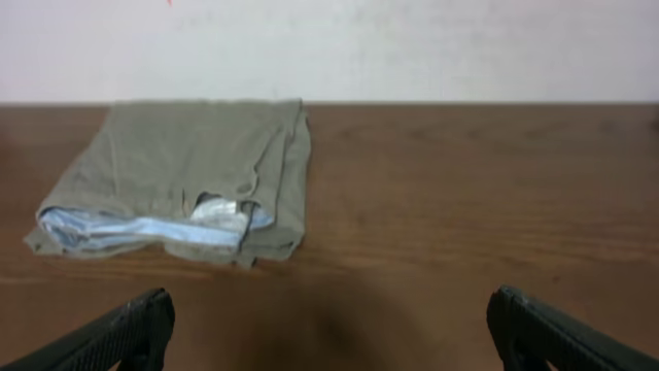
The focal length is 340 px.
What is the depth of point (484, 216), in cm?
40.6
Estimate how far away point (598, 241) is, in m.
0.380
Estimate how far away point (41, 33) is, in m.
0.503
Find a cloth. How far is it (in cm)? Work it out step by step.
Pixel: (186, 178)
Endpoints: (64, 173), (305, 185)
Apparent size = √((305 - 64)² + (185 - 173)²) = 241 px
Actual size ≈ 25.9 cm
Distance = focal length × actual size / apparent size = 340 × 25.9 / 241 = 36.5 cm
